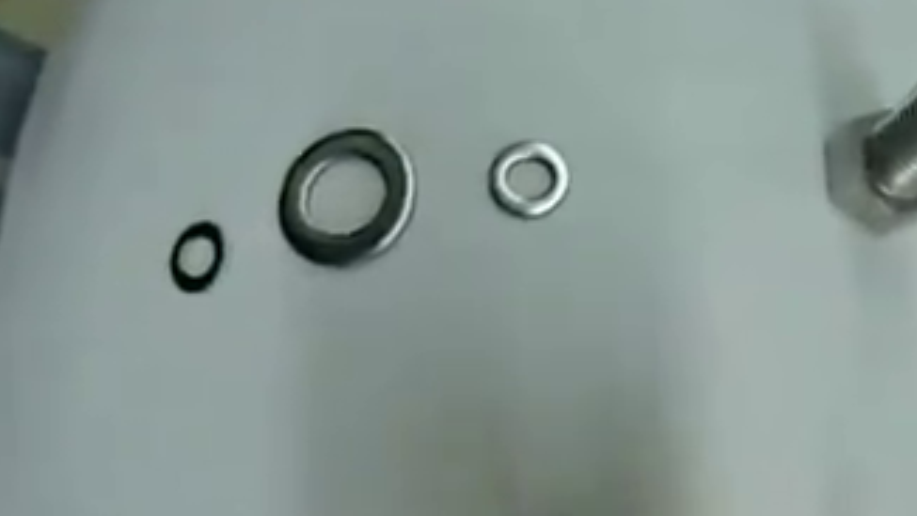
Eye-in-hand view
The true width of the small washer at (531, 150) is 0.7 in.
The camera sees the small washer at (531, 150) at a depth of 5.6 in.
